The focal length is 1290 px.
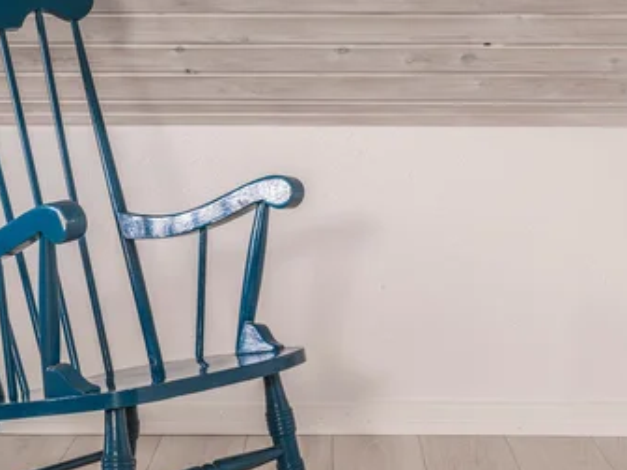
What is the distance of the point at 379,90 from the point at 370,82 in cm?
3

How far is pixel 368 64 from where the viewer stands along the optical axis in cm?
251

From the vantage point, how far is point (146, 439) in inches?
110

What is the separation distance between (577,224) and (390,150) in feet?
1.40

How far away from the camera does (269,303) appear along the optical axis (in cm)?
279

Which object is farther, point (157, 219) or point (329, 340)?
point (329, 340)

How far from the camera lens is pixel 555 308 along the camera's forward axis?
9.19 feet

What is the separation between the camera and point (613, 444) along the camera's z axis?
2.75 meters

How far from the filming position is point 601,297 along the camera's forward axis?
9.17 feet

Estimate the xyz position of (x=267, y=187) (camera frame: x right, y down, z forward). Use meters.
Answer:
(-0.07, -0.07, 2.01)

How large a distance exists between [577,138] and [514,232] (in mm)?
235

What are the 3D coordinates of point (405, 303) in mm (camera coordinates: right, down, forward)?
(200, 148, 2799)

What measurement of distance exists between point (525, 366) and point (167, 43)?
1051 mm

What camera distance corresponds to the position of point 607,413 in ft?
9.25

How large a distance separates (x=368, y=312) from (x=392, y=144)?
37cm

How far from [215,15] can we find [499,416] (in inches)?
42.7

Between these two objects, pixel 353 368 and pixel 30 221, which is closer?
pixel 30 221

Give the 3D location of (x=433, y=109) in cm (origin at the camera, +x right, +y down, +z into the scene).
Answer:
(25, -26, 268)

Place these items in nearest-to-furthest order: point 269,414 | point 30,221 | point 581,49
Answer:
point 30,221 < point 269,414 < point 581,49

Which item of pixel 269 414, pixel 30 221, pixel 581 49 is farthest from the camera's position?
pixel 581 49

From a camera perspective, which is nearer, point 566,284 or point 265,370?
point 265,370

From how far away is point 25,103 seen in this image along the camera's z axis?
261 centimetres

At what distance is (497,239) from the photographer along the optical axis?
2.78 meters
